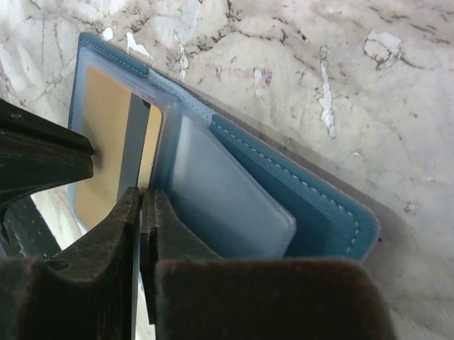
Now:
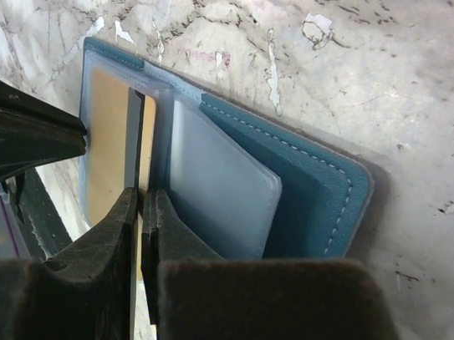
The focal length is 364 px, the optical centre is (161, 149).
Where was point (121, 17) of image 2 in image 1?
[135, 29]
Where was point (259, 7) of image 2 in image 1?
[310, 23]
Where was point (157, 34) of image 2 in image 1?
[180, 48]
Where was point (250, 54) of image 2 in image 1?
[297, 72]
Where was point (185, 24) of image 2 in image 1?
[215, 38]
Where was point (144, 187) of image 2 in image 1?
moved
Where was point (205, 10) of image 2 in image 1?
[241, 24]
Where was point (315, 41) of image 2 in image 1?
[379, 60]
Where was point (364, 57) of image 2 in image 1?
[442, 78]
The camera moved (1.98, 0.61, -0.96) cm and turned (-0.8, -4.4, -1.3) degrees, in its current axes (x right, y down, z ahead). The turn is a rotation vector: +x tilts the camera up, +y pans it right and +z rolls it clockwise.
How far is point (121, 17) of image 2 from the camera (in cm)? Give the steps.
Match in image 1: (135, 29)
Lens distortion: small
Corrected for the turn = (135, 29) rotated by (0.8, 4.4, 1.3) degrees = (166, 23)
Parallax in x = 166 - 121 = 45 px
Pixels from centre = 166 - 161 = 5 px
Depth = (focal length * move right - pixels from centre * move ahead) / parallax = (364 * 1.98 - 5 * (-0.96)) / 45 = (720.72 - (-4.8)) / 45 = 725.52 / 45 = 16.1 cm
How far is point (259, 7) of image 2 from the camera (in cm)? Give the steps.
Match in image 1: (310, 23)
Lens distortion: small
Corrected for the turn = (310, 23) rotated by (0.8, 4.4, 1.3) degrees = (348, 17)
Parallax in x = 348 - 259 = 89 px
Pixels from centre = 348 - 161 = 187 px
Depth = (focal length * move right - pixels from centre * move ahead) / parallax = (364 * 1.98 - 187 * (-0.96)) / 89 = (720.72 - (-179.52)) / 89 = 900.24 / 89 = 10.1 cm
